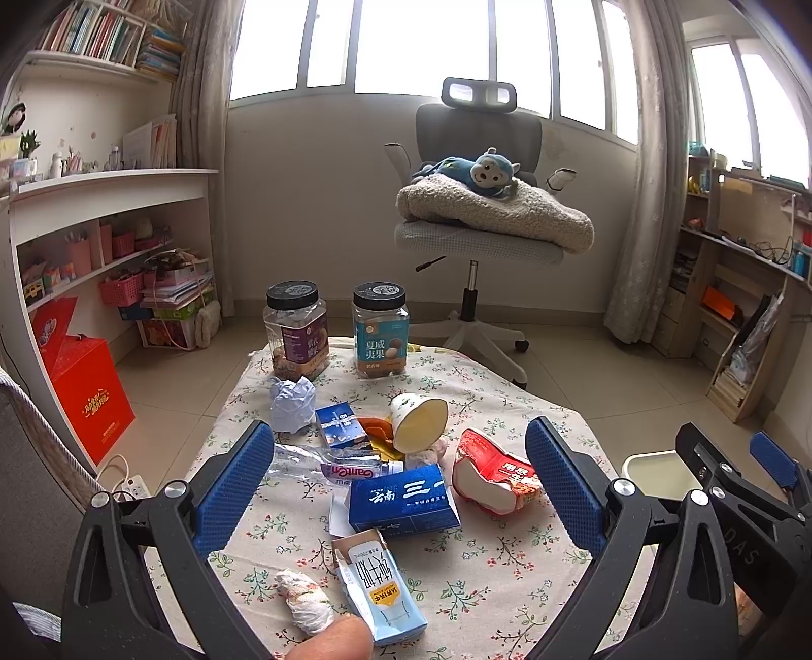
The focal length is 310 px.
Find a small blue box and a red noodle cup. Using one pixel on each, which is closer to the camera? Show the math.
Small blue box: at (340, 424), depth ≈ 43.7 cm
Red noodle cup: at (493, 475), depth ≈ 33.6 cm
Comparison: 33.6 < 43.7
Answer: red noodle cup
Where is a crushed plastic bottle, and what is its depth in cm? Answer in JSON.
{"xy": [325, 465], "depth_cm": 32.7}
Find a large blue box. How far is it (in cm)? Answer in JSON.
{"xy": [406, 500], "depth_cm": 28.3}
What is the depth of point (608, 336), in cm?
143.9
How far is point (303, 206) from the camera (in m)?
1.259
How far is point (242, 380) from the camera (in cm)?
54.7
